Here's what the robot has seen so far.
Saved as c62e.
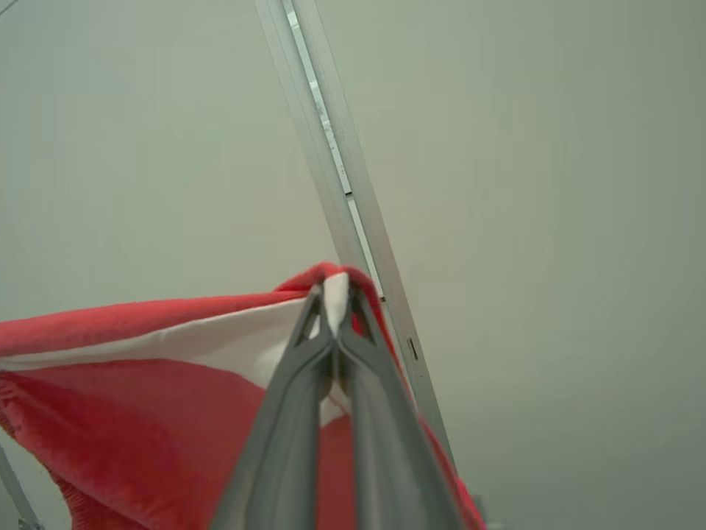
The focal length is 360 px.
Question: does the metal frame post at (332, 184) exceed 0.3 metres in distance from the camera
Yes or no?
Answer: yes

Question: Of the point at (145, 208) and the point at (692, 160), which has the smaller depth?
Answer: the point at (692, 160)

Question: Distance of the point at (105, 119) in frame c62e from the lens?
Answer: about 0.59 metres

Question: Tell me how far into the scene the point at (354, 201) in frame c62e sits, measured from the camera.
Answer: about 0.54 metres

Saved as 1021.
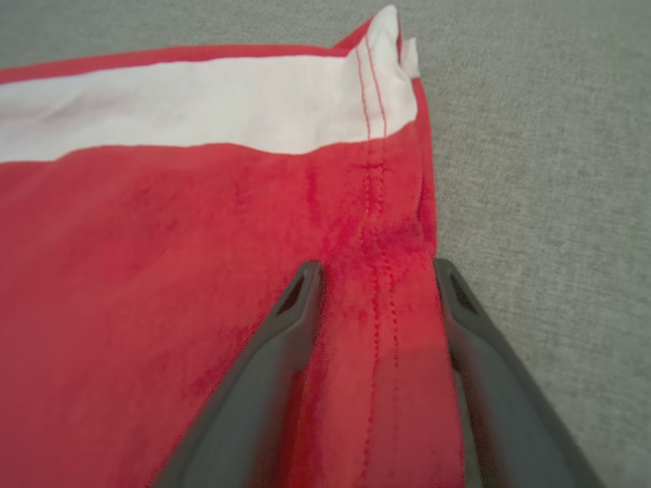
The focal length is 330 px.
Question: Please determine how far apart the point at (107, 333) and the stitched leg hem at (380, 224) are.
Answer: about 0.08 metres

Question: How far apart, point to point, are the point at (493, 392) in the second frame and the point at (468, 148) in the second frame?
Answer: about 0.08 metres

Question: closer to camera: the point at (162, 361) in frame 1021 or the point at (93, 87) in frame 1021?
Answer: the point at (162, 361) in frame 1021

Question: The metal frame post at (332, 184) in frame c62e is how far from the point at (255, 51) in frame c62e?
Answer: about 0.23 metres

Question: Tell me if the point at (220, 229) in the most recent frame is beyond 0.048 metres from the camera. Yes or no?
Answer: yes

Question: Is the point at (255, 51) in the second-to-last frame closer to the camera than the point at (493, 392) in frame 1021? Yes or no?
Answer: no

